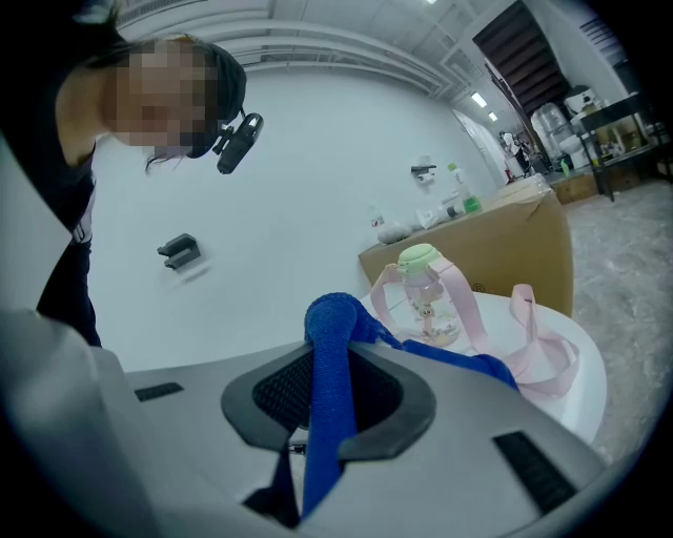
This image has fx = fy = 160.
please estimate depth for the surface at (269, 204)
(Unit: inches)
31.2 inches.
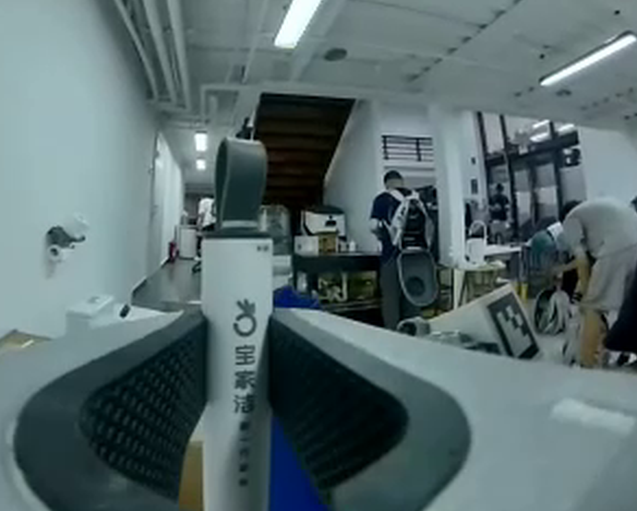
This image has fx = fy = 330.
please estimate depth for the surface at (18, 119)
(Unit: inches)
34.7 inches.
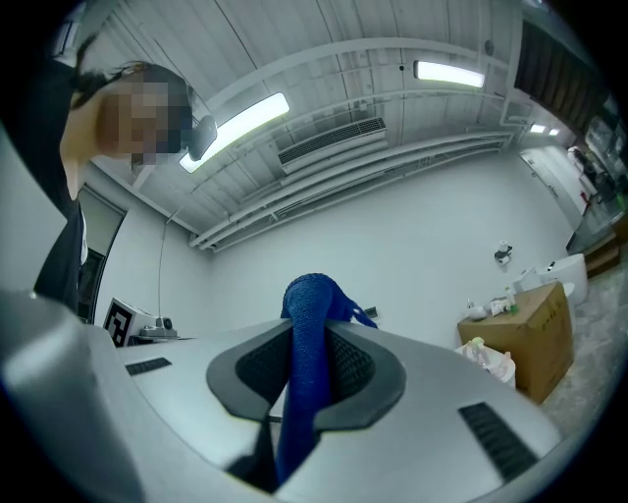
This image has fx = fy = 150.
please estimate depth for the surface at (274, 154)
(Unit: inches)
64.3 inches.
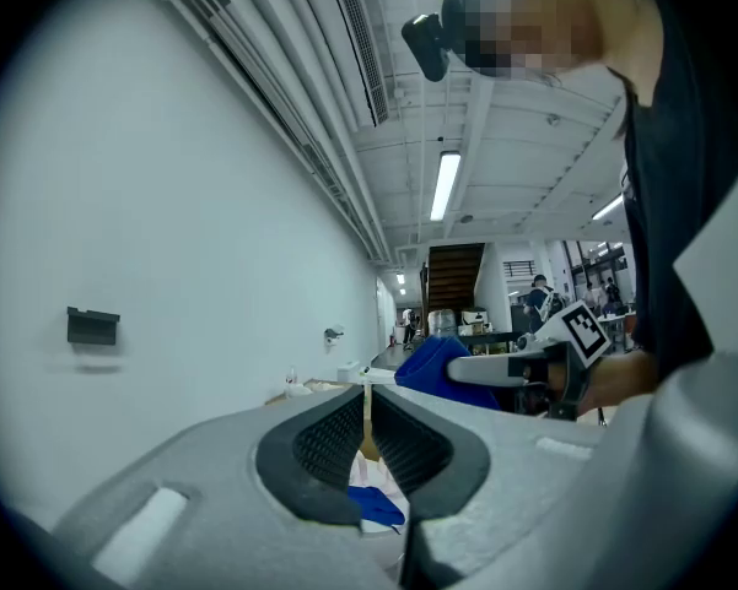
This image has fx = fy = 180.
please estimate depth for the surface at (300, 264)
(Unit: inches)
60.4 inches.
